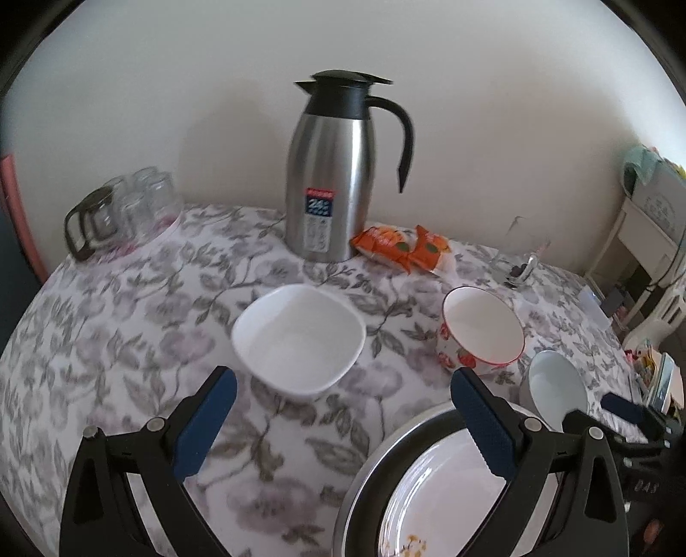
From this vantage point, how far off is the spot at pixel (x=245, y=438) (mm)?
~204 millimetres
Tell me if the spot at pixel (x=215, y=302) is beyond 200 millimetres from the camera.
yes
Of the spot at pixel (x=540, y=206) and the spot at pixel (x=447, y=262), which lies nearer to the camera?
the spot at pixel (x=447, y=262)
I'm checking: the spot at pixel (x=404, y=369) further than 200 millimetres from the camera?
yes
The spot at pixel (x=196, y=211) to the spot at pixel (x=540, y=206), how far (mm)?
~755 millimetres
